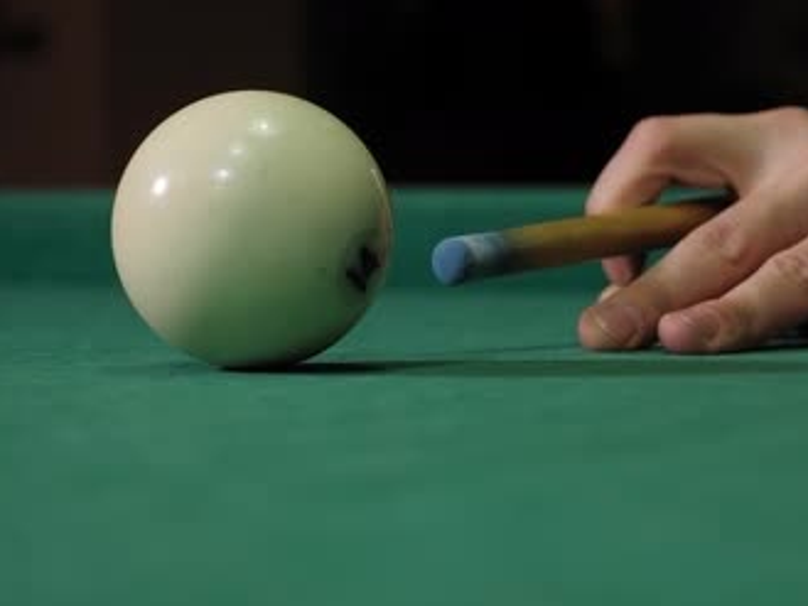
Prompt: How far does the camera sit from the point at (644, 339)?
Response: 663mm.

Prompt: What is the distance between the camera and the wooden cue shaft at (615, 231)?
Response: 689mm.

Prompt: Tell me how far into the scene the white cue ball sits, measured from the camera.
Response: 603mm.

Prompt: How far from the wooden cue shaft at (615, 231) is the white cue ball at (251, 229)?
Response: 124mm.

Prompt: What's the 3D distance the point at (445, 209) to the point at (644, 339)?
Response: 289mm.

